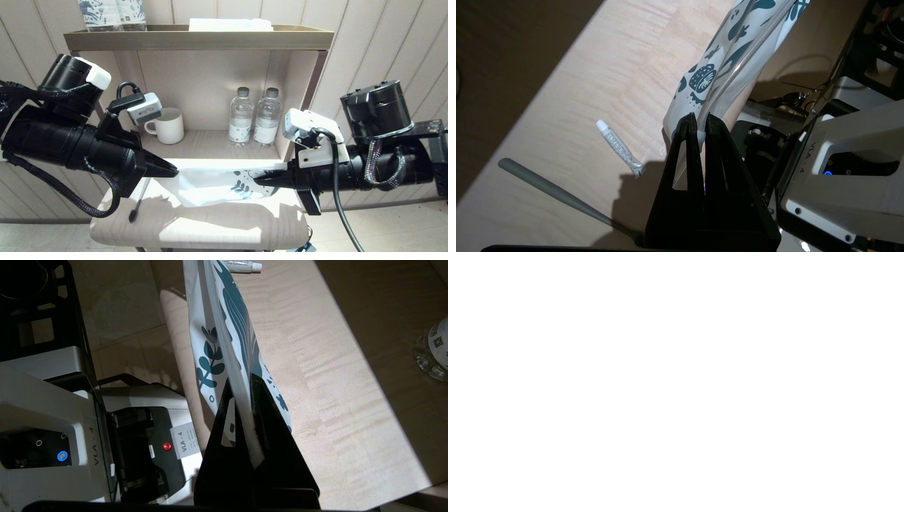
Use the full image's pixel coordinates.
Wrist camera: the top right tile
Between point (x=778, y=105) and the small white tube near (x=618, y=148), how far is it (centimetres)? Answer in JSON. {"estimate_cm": 73.2}
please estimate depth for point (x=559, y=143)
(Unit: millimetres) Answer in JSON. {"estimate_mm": 241}
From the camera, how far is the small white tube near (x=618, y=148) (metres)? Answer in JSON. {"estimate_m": 0.236}
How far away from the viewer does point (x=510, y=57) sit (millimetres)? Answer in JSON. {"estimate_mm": 250}
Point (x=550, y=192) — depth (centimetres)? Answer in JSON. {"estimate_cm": 23.3}
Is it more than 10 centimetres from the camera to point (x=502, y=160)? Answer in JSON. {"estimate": true}
